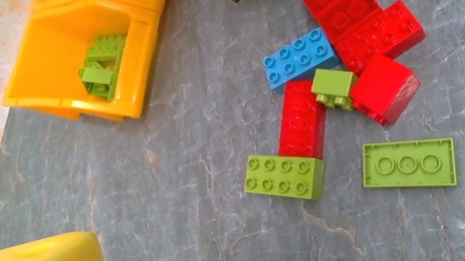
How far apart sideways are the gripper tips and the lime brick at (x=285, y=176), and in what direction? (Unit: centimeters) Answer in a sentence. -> The left/right displacement of the lime brick at (x=285, y=176) relative to the tool tip is 0.8 cm left.
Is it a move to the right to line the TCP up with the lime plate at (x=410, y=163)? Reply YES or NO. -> YES
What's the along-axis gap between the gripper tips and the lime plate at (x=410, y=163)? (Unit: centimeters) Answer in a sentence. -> The forward distance from the fingertips along the approach axis to the lime plate at (x=410, y=163) is 16.5 cm.
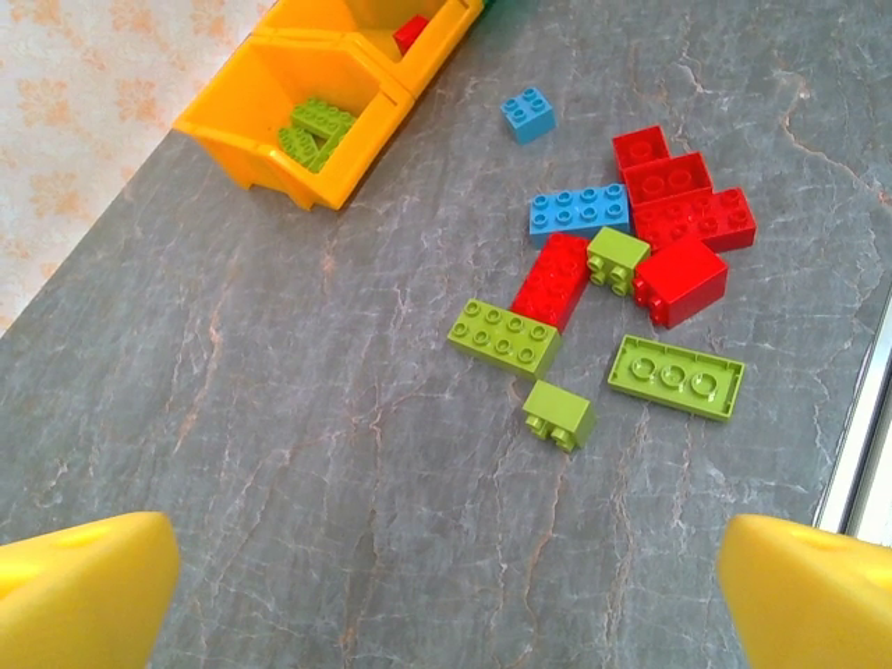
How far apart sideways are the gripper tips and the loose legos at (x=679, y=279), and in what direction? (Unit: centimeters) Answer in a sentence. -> The left/right displacement of the loose legos at (x=679, y=279) relative to the tool tip is 12.8 cm right.
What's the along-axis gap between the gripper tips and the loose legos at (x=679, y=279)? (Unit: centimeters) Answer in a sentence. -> The forward distance from the fingertips along the approach axis to the loose legos at (x=679, y=279) is 21.8 cm.
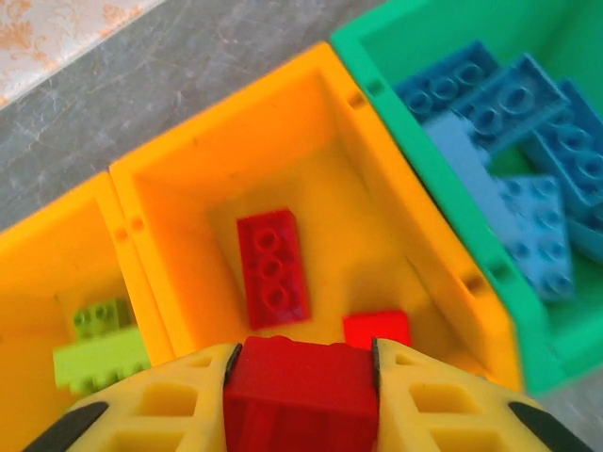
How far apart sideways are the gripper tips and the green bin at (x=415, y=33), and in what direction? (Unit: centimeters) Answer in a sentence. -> The left/right displacement of the green bin at (x=415, y=33) relative to the tool tip is 5.2 cm right.
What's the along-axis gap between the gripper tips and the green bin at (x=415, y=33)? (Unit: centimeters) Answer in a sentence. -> The forward distance from the fingertips along the approach axis to the green bin at (x=415, y=33) is 12.8 cm.
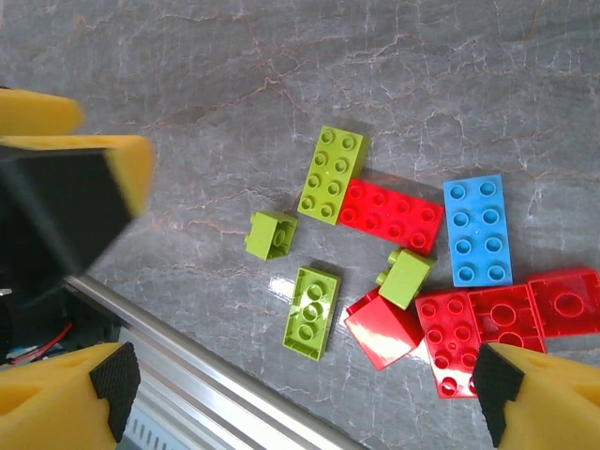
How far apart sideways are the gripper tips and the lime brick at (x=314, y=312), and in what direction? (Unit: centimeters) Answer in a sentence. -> The left/right displacement of the lime brick at (x=314, y=312) relative to the tool tip is 0.8 cm right.
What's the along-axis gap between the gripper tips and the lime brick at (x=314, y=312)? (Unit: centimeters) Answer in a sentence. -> The forward distance from the fingertips along the approach axis to the lime brick at (x=314, y=312) is 14.9 cm.
